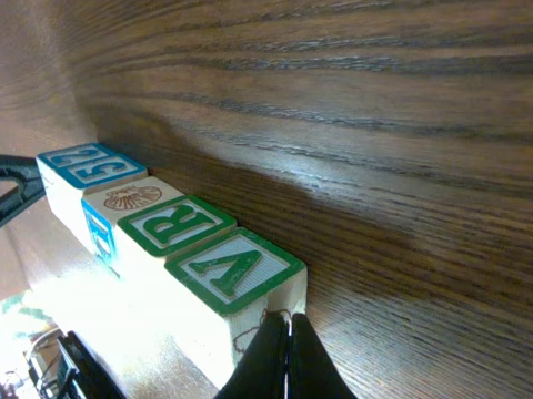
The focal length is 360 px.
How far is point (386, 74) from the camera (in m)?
0.07
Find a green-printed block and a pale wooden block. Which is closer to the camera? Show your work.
Green-printed block: pixel (232, 270), depth ≈ 10.0 cm
Pale wooden block: pixel (118, 201), depth ≈ 13.4 cm
Comparison: 10.0 < 13.4
Closer to the camera: green-printed block
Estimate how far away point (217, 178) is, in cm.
12.4
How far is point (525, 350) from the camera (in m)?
0.07
